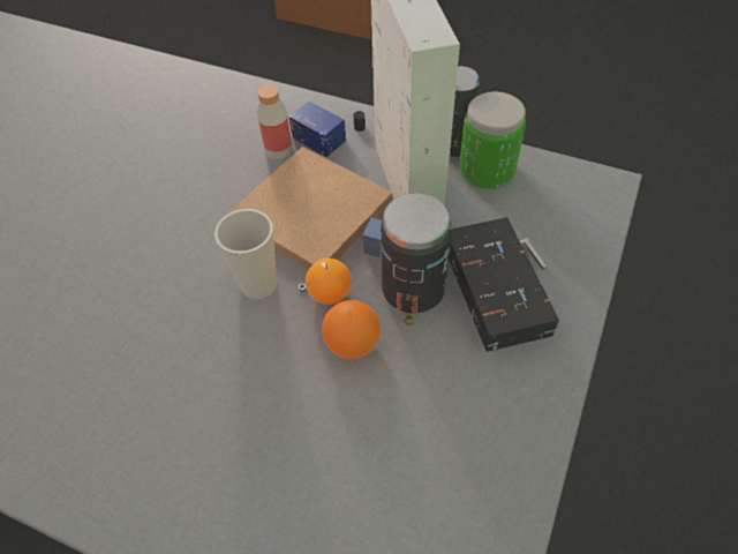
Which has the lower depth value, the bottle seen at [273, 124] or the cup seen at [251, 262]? the cup
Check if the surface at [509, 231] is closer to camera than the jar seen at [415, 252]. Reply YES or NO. NO
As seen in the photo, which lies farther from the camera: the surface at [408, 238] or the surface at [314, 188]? the surface at [314, 188]
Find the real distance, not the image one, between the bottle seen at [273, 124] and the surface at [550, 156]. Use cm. 42.9cm
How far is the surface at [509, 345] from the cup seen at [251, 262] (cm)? 33.5cm
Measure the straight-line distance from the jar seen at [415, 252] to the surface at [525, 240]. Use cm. 23.2cm
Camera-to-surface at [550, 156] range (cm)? 102.3cm
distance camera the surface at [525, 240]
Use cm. 91.5cm
